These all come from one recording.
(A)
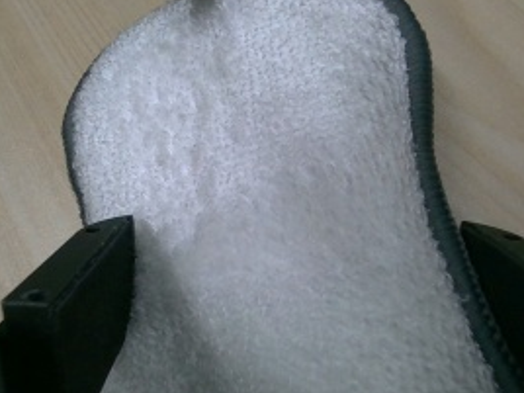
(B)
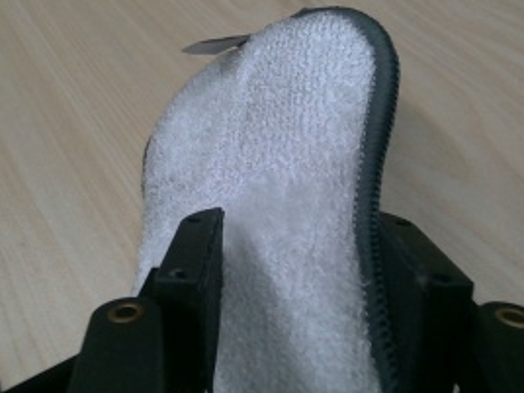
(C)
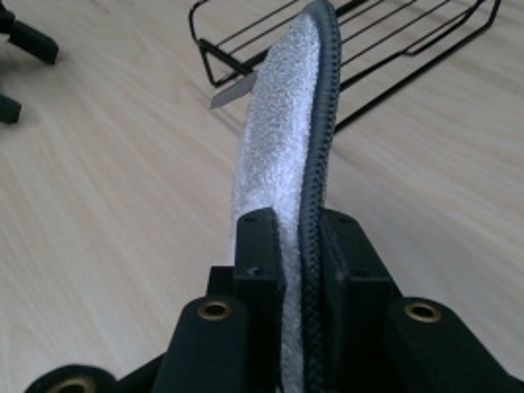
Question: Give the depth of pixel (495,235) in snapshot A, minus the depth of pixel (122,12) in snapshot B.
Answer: -129 millimeters.

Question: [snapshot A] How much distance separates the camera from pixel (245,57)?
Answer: ~108 millimeters.

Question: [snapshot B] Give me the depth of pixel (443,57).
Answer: ~179 millimeters.

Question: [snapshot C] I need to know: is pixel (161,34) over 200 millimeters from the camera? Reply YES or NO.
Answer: YES.

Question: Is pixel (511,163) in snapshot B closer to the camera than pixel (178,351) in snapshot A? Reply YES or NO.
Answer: NO.

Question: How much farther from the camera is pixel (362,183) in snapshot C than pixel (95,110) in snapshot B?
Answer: 72 millimeters.

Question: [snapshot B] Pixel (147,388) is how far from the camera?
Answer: ~51 millimeters.

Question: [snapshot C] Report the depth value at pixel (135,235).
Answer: ~258 millimeters.

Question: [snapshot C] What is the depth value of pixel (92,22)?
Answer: ~439 millimeters.

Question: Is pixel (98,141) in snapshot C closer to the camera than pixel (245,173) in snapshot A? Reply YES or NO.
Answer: NO.

